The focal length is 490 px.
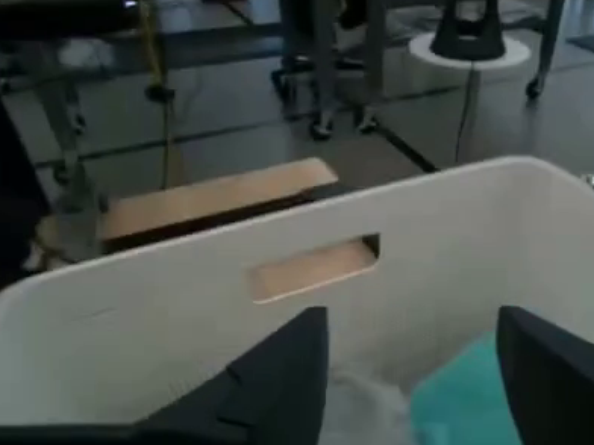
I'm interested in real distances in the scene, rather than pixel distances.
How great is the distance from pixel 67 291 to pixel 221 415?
17.3 centimetres

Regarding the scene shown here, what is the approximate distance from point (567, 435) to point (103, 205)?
66.1 centimetres

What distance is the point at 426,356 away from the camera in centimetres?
32.7

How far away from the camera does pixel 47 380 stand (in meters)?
0.219

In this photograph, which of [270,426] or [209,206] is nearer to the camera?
[270,426]

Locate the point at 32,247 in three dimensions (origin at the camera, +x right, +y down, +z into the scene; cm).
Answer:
(-25.2, 2.5, 51.1)

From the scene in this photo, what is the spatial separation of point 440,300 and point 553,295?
0.071 metres

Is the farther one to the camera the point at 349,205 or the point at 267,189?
the point at 267,189

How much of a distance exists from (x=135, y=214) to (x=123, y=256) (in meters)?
0.458

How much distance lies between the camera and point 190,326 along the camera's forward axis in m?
0.245

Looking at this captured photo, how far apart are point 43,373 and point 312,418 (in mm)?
172

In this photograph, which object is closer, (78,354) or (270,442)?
(270,442)

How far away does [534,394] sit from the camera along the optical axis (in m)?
0.080

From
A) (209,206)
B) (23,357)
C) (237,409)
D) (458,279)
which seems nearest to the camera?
(237,409)

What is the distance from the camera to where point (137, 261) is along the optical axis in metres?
0.217

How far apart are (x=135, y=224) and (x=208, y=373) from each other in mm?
404

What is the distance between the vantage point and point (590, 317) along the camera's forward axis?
0.264 metres

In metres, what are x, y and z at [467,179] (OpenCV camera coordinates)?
(0.094, -0.024, 0.261)

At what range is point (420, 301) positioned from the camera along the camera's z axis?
0.299 metres

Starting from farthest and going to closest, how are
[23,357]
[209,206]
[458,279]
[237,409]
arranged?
[209,206] → [458,279] → [23,357] → [237,409]

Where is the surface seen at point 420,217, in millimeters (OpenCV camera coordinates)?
(68, -3, 262)

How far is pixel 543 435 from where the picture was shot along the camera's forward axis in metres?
0.077

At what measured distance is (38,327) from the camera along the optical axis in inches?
8.38
